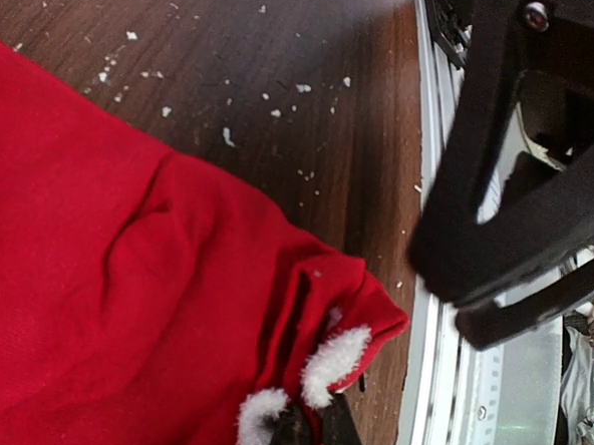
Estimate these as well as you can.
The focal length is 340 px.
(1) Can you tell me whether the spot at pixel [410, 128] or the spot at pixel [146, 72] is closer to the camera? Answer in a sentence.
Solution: When the spot at pixel [410, 128] and the spot at pixel [146, 72] are compared by distance to the camera, the closer is the spot at pixel [146, 72].
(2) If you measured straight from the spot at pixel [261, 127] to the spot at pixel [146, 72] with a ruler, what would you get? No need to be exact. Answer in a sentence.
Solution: The vector from the spot at pixel [261, 127] to the spot at pixel [146, 72] has a length of 43 mm.
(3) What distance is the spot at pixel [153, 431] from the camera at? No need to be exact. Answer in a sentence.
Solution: The distance between the lens and the spot at pixel [153, 431] is 62 mm.
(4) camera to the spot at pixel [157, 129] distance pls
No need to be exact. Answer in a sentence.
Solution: Measured from the camera, the spot at pixel [157, 129] is 88 mm away.
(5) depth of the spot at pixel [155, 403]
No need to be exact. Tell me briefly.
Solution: The spot at pixel [155, 403] sits 65 mm from the camera.
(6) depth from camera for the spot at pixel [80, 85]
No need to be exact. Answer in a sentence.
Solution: The camera sees the spot at pixel [80, 85] at a depth of 75 mm.
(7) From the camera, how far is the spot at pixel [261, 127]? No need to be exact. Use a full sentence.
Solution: The camera's distance to the spot at pixel [261, 127] comes out to 112 mm.
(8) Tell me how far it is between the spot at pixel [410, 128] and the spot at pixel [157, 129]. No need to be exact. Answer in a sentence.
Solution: Taking depth into account, the spot at pixel [410, 128] and the spot at pixel [157, 129] are 146 mm apart.
